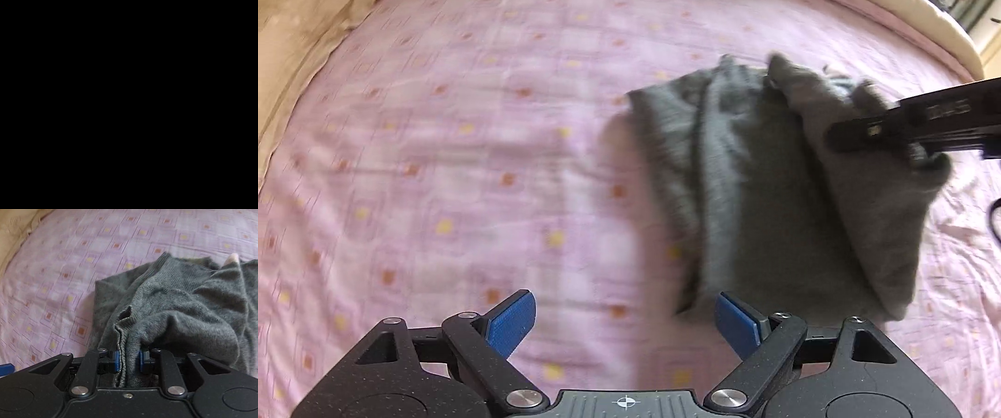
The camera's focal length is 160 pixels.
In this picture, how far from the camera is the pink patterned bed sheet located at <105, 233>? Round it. That's 0.32 meters.
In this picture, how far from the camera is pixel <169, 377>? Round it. That's 0.07 meters.
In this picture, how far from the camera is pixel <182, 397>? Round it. That's 0.05 meters.
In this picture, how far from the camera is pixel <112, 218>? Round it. That's 0.34 meters.
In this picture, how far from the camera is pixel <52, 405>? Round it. That's 0.05 meters.
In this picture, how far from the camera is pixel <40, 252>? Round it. That's 0.37 meters.
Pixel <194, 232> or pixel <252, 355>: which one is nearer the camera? The nearer one is pixel <252, 355>.
